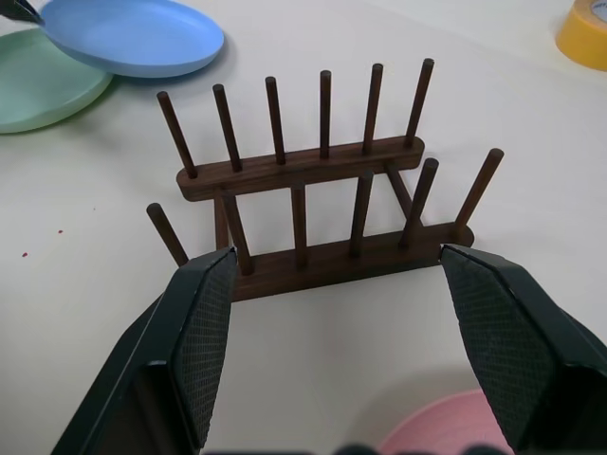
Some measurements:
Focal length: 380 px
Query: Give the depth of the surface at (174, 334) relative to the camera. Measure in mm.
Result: 64 millimetres
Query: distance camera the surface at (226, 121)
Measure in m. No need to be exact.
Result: 0.27 metres
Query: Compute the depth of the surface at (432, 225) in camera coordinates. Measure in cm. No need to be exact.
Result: 28 centimetres
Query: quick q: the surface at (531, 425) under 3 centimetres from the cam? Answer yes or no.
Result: no
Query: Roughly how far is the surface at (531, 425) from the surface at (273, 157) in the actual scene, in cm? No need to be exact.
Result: 28 centimetres
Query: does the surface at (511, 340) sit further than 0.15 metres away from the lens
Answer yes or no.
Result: no
